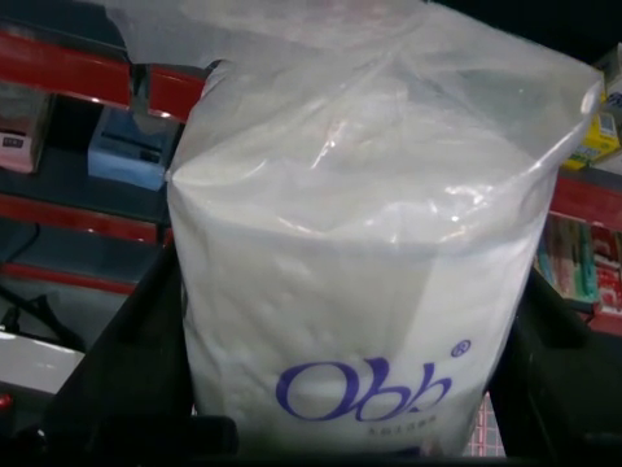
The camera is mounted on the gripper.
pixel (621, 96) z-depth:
39 cm
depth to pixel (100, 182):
70 cm
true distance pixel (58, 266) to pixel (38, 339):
18 cm
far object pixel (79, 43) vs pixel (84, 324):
Pixel (84, 324)
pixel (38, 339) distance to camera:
96 cm
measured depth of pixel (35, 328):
102 cm
